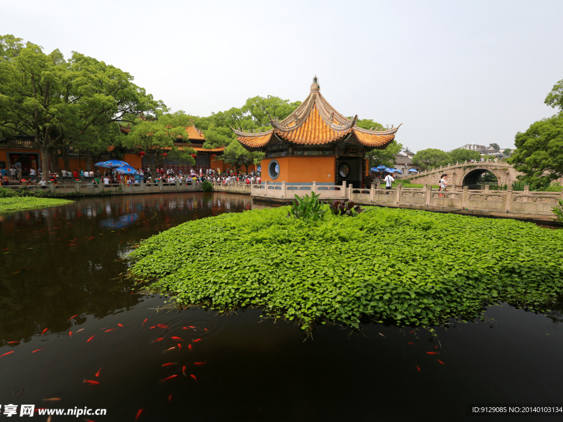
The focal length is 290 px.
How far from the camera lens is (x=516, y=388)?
9.24 feet

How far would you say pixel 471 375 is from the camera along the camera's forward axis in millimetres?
3004

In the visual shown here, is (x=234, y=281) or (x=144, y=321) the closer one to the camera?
(x=144, y=321)

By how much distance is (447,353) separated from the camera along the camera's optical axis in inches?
132

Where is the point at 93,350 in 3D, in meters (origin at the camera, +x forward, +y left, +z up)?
(3.52, 2.20, -1.63)

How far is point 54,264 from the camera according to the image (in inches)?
256

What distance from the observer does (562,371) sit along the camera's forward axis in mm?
3039

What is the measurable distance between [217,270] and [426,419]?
3875 millimetres

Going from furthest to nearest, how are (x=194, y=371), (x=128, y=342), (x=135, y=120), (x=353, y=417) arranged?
(x=135, y=120) > (x=128, y=342) > (x=194, y=371) > (x=353, y=417)

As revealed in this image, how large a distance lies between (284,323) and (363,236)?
12.1 ft

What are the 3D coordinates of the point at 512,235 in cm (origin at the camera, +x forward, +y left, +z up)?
(693, -565, -59)

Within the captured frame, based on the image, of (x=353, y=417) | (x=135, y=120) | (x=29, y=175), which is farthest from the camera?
(x=135, y=120)

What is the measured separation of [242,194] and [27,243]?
1697cm

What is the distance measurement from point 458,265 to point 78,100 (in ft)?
85.8

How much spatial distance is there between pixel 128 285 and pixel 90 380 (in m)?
2.53

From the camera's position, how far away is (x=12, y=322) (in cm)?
416

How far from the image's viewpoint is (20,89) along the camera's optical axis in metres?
19.3

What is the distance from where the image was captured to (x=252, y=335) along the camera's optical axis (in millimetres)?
3777

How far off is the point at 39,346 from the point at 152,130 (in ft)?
81.6

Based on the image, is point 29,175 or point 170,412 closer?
point 170,412

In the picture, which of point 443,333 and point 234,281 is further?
point 234,281

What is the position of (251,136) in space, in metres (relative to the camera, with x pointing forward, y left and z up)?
(20.97, 2.09, 5.29)

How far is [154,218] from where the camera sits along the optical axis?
41.5 feet
